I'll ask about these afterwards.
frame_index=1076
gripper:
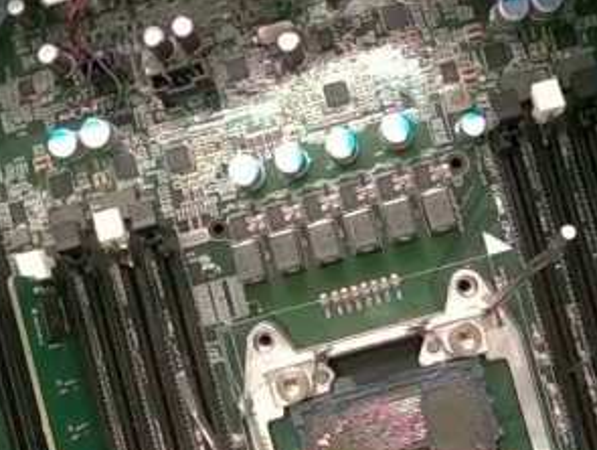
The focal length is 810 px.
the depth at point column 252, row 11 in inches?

The depth is 8.6 in.

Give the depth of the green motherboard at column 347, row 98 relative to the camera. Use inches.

I'd estimate 8.5 in.

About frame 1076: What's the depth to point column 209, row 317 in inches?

8.5 in or so.

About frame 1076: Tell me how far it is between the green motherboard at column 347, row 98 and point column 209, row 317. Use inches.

roughly 2.7 in

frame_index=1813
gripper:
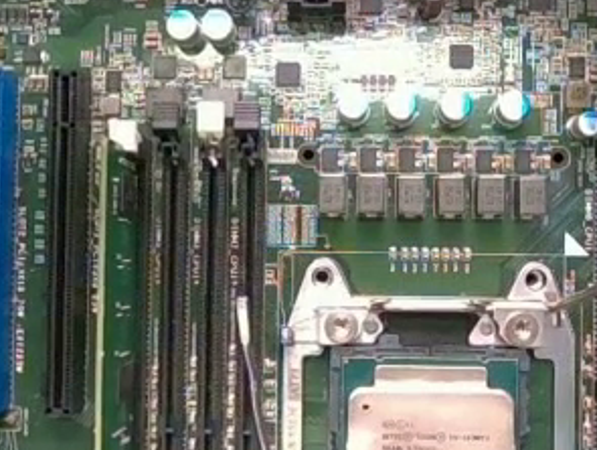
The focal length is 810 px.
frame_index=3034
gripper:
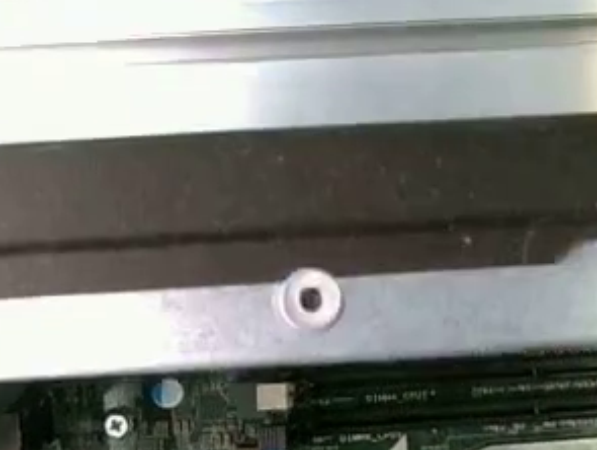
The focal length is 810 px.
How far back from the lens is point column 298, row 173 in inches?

It's 2.5 in away.

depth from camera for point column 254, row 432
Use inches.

About 8.3 in from the camera.

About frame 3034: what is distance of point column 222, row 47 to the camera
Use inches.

9.4 in or so.

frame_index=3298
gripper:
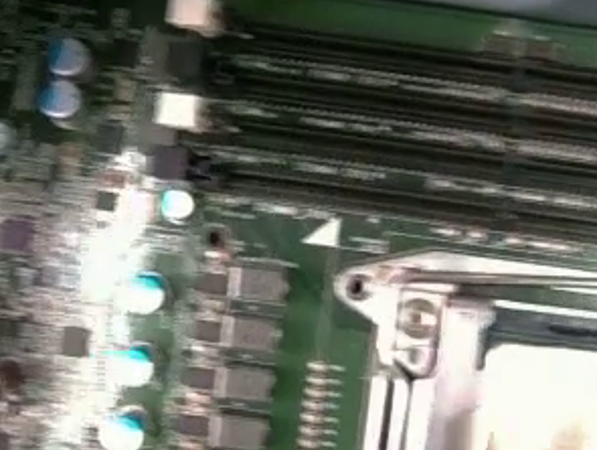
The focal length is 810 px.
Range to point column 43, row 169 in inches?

I'd say 6.9 in.

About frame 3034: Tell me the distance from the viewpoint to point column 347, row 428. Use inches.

Somewhere near 8.2 in.

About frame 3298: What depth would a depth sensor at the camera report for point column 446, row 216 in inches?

About 6.8 in from the camera.

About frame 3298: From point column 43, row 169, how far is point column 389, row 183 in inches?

I get 2.9 in.

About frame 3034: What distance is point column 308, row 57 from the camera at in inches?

Roughly 9.4 in.

